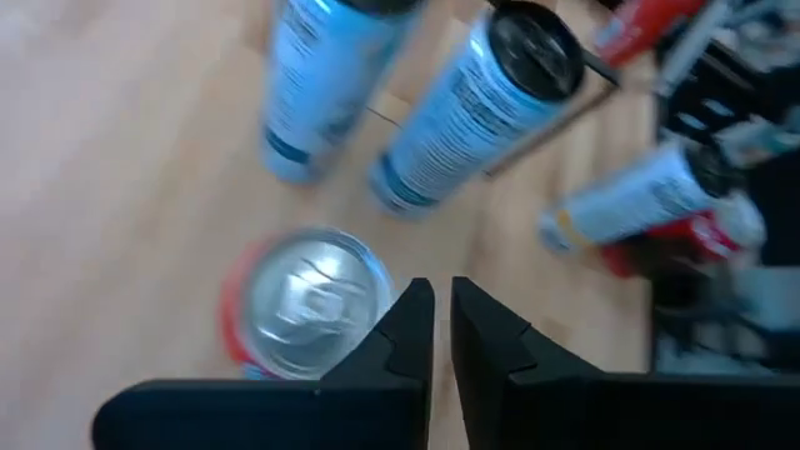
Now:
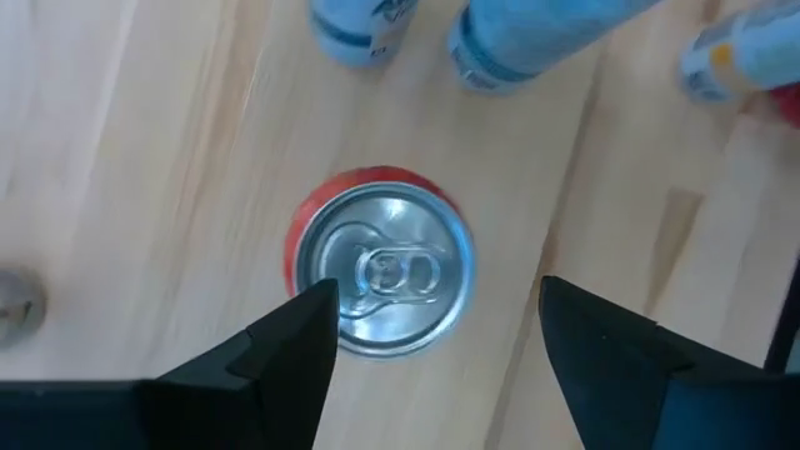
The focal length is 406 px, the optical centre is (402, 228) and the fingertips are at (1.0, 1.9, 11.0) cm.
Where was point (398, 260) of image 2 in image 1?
[332, 292]
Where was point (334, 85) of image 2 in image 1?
[270, 193]
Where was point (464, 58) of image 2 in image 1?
[382, 187]
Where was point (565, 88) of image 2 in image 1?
[457, 223]
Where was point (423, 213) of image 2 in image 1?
[353, 259]
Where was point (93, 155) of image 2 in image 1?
out of view
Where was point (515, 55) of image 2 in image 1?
[421, 180]
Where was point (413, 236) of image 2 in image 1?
[345, 276]
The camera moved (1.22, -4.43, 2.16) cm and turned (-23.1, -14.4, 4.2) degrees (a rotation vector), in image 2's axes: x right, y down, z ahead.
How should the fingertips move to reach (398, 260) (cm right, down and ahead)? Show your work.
In image 1: (332, 292)
Lens distortion: small
Without the rotation = (332, 292) rotated by (23.1, 14.4, -4.2) degrees = (435, 126)
Disparity in y = 126 - 260 = -134 px
Pixels from centre = 126 - 228 = -102 px
Depth = (focal length × move down - pixels from centre × move ahead) / disparity = (406 × (-4.43) - (-102) × 2.16) / (-134) = (-1798.58 - (-220.32)) / (-134) = -1578.26 / (-134) = 11.8 cm
Right of the camera = (x - centre x) × depth / focal length = (398 - 402) × 11.8 / 406 = -0.1 cm
Down from the camera = (y - centre y) × depth / focal length = (260 - 228) × 11.8 / 406 = 0.9 cm
From the fingertips = (right, down, depth) - fingertips = (-0.1, 0.9, 11.8) - (1.0, 1.9, 11.0) = (-1.1, -1.0, 0.8) cm
Between the fingers? maybe
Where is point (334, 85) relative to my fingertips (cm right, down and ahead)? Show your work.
In image 1: (270, 193)
Lens distortion: small
Without the rotation = (270, 193) rotated by (23.1, 14.4, -4.2) degrees = (360, 25)
Disparity in y = 25 - 85 = -60 px
Pixels from centre = 25 - 228 = -203 px
Depth = (focal length × move down - pixels from centre × move ahead) / disparity = (406 × (-4.43) - (-203) × 2.16) / (-60) = (-1798.58 - (-438.48)) / (-60) = -1360.1 / (-60) = 22.7 cm
Right of the camera = (x - centre x) × depth / focal length = (334 - 402) × 22.7 / 406 = -3.8 cm
Down from the camera = (y - centre y) × depth / focal length = (85 - 228) × 22.7 / 406 = -8.0 cm
From the fingertips = (right, down, depth) - fingertips = (-3.8, -8.0, 22.7) - (1.0, 1.9, 11.0) = (-4.8, -9.9, 11.7) cm
Between the fingers? no
